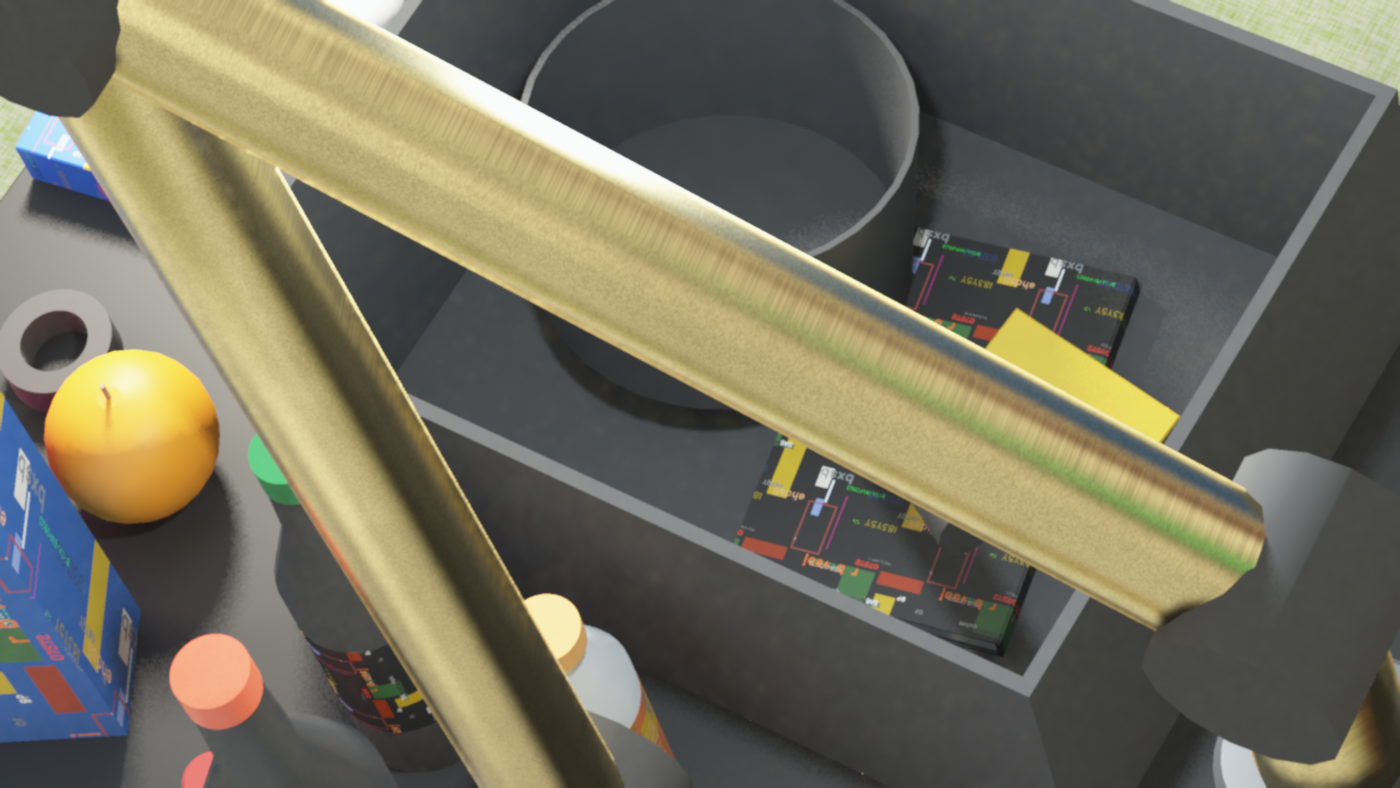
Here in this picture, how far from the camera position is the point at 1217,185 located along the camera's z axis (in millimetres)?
2011

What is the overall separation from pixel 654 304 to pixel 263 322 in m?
0.170

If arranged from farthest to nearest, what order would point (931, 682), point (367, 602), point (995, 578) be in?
point (995, 578) → point (931, 682) → point (367, 602)

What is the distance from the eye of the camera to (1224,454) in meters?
1.859

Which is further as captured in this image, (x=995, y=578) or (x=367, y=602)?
(x=995, y=578)

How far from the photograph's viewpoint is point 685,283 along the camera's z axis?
1.302 m

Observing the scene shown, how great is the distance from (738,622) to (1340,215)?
11.42 inches

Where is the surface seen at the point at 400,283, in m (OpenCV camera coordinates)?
(-0.132, -0.049, 2.064)

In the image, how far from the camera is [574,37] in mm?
2021

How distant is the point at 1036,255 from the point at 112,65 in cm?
81.5

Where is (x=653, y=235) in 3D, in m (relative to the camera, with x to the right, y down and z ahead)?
(-0.013, -0.044, 1.301)

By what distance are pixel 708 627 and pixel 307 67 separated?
0.654m

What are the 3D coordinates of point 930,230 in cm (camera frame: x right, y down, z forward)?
(10.2, -7.2, 207.7)

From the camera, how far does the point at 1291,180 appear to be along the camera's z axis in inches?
77.56

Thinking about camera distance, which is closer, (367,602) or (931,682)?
(367,602)

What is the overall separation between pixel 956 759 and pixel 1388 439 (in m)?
0.254

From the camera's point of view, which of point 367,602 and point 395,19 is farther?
point 395,19

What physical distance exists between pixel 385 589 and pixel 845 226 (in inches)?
21.46

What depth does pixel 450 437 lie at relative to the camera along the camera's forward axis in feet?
6.178

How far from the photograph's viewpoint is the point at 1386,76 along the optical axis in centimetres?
319.9

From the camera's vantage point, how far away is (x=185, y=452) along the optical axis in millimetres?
2037

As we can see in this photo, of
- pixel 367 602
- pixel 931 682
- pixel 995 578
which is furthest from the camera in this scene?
pixel 995 578

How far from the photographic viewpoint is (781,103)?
2.090 m
